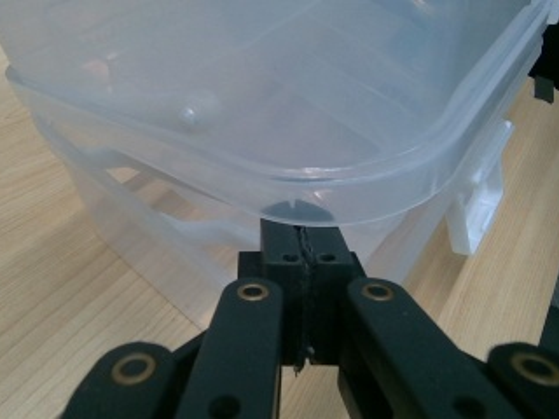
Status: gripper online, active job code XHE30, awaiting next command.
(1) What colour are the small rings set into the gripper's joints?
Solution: Brass or gold
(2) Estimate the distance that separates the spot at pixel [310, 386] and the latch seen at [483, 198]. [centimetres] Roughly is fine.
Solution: 16 cm
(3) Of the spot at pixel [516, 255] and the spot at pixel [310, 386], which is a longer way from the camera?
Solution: the spot at pixel [516, 255]
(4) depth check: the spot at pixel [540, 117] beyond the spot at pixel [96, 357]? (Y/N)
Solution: Y
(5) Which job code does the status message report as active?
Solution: The active job code is XHE30.
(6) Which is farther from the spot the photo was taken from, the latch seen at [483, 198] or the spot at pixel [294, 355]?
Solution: the latch seen at [483, 198]
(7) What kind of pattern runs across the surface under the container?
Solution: It has a light wood-grain pattern with fine streaks.
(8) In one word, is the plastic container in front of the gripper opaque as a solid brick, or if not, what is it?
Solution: Translucent
